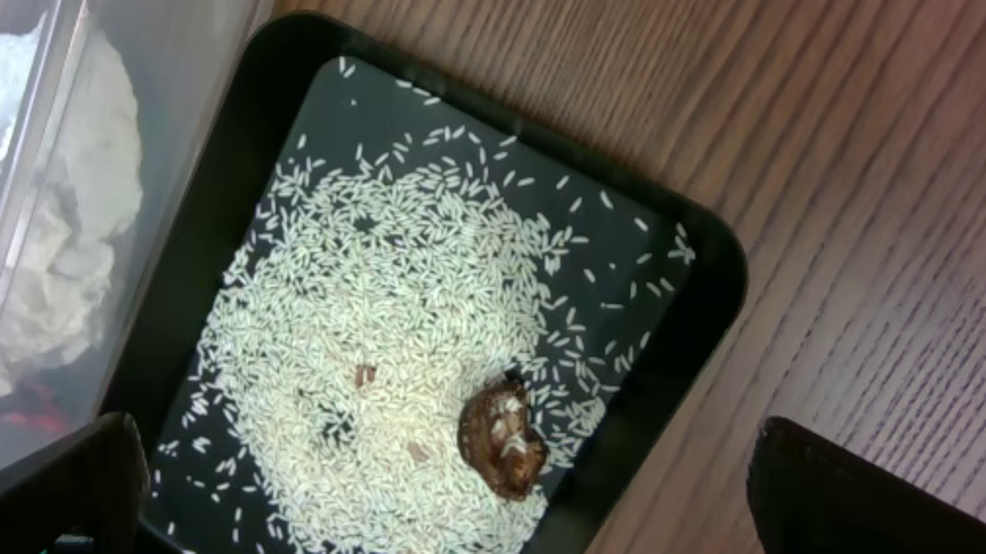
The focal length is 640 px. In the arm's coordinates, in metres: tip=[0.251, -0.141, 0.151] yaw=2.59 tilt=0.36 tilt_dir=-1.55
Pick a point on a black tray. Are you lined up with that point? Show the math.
Black tray: at (303, 41)
Where the gripper would land: (526, 256)
Offset right in the image ≈ -0.083 m
Offset up in the image ≈ 0.082 m
Image right, in the arm's axes = (cos(yaw), sin(yaw)) = (cos(2.59), sin(2.59)) = (-0.852, 0.524)
Image up, in the arm's axes = (-sin(yaw), cos(yaw)) = (-0.524, -0.852)
Move = offset right * image right + offset up * image up = -0.083 * (-0.852, 0.524) + 0.082 * (-0.524, -0.852) = (0.028, -0.113) m
Goal = tip + move = (0.251, -0.141) + (0.028, -0.113) = (0.279, -0.254) m
Distance to move = sqrt(0.028^2 + (-0.113)^2) = 0.116 m
Lined up (within 0.02 m)? 0.116 >= 0.02, so no
